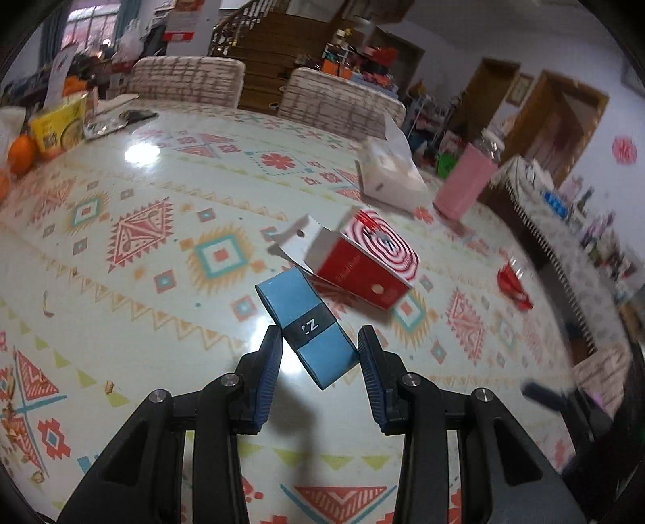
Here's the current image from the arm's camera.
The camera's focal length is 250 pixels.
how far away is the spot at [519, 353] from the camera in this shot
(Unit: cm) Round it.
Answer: Roughly 26 centimeters
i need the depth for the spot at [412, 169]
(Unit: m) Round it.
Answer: Roughly 0.34 meters
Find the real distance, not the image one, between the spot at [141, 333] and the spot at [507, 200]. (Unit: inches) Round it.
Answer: Roughly 74 inches
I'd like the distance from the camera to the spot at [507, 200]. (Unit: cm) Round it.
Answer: Roughly 128 centimeters
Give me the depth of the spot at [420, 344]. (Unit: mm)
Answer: Roughly 217 millimeters
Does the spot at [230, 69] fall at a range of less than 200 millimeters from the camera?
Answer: No
